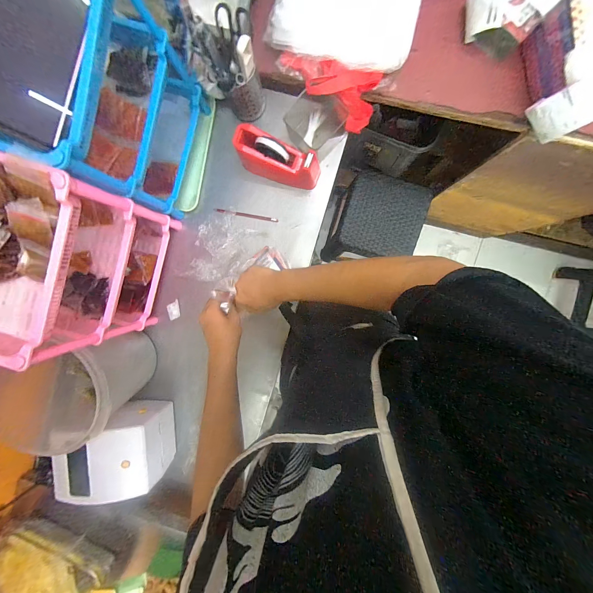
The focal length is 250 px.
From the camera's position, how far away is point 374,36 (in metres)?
0.569

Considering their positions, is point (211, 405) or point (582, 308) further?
point (582, 308)

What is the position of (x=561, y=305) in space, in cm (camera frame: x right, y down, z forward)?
(134.9, 4.4, 128.3)

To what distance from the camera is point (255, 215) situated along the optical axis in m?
0.665

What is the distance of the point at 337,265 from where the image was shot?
1.222 ft

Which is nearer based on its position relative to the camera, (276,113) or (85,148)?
(85,148)

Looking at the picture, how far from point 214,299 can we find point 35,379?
56.6 cm

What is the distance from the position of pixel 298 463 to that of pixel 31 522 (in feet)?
2.950

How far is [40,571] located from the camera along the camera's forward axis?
2.027ft

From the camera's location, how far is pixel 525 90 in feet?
1.848

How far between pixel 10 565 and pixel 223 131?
1218 mm

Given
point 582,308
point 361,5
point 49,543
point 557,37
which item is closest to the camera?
point 557,37

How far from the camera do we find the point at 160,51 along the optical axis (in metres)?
0.445

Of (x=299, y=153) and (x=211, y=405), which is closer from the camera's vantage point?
(x=211, y=405)

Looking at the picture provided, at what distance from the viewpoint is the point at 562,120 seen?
494 mm

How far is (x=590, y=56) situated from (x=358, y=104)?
40.2 cm

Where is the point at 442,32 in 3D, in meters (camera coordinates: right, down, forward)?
(0.338, -0.612, 0.582)

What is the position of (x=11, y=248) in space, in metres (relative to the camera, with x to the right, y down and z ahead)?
(-0.450, -0.076, 0.398)

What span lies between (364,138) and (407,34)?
35.1cm

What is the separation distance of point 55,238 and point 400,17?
81.1 cm

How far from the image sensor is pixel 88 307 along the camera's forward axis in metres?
0.542

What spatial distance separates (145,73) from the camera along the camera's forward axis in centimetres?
47.1

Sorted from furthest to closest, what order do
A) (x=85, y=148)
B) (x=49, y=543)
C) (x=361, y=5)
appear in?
1. (x=49, y=543)
2. (x=361, y=5)
3. (x=85, y=148)
